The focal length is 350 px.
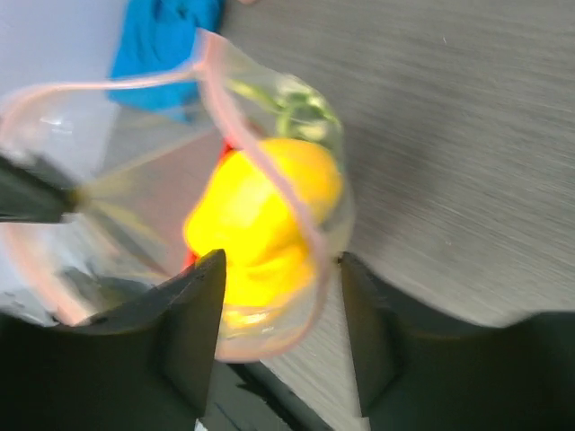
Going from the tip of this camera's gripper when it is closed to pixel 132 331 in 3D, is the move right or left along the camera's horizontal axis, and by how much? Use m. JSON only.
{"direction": "left", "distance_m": 0.023}

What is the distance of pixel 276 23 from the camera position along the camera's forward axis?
0.48 m

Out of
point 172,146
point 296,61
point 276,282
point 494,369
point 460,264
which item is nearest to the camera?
point 494,369

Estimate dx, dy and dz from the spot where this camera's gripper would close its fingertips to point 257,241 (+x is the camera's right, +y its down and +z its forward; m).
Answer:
(-0.013, -0.005, 0.026)

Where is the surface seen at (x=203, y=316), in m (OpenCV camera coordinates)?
(-0.025, 0.030, 0.102)

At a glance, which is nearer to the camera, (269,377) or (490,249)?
(490,249)

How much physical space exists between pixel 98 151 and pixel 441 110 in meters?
0.65

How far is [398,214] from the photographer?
1.242 ft

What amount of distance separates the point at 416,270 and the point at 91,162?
0.67 meters

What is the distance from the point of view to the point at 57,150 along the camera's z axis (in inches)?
26.89

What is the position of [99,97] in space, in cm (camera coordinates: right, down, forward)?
(-37.4, -23.2, 68.8)

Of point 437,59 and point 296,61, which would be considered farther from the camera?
point 296,61

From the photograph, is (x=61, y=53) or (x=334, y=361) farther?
(x=61, y=53)

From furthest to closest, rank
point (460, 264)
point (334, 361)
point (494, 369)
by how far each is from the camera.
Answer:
1. point (334, 361)
2. point (460, 264)
3. point (494, 369)

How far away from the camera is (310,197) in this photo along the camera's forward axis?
7.04 inches

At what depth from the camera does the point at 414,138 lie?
1.226 feet

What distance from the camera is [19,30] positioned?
55.9 cm

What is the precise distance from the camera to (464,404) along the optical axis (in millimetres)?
48

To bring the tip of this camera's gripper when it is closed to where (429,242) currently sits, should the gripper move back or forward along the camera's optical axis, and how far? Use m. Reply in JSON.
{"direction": "forward", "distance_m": 0.212}

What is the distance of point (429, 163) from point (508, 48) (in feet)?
0.42

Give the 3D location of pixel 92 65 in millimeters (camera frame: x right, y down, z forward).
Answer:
(-368, -282, 654)

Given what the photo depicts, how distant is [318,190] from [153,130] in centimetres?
50.6

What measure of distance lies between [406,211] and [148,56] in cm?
50.1

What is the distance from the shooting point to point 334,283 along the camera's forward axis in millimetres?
415

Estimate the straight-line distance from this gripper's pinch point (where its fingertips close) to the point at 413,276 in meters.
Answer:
0.26

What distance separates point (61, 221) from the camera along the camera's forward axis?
0.15 meters

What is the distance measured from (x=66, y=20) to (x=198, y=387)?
0.72 m
